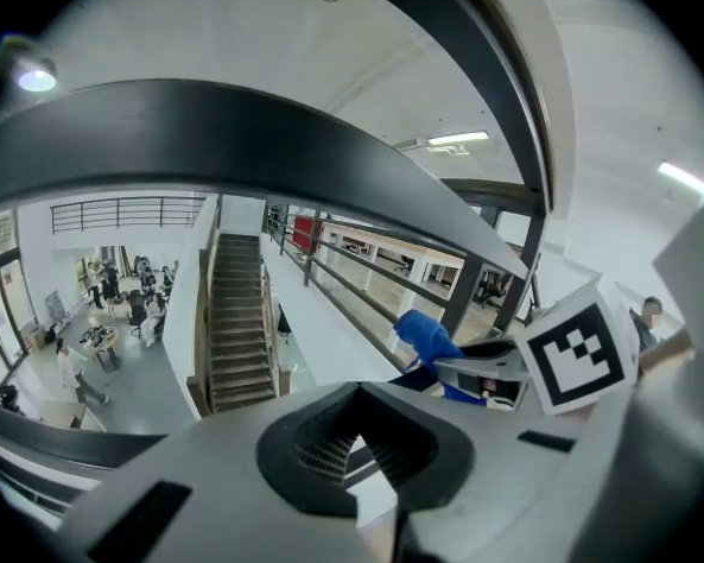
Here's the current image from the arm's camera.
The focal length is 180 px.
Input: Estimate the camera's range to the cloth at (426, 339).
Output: I'd estimate 0.21 metres.
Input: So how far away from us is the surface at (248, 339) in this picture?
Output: Close to 3.45 metres.
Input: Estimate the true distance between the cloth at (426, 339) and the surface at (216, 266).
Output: Estimated: 5.19 metres.
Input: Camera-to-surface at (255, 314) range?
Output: About 3.83 metres from the camera.
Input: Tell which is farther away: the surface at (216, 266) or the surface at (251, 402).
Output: The surface at (216, 266).
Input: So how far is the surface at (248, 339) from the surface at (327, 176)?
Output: approx 4.18 metres
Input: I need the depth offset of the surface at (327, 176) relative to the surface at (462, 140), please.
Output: I'd say -2.31 metres.
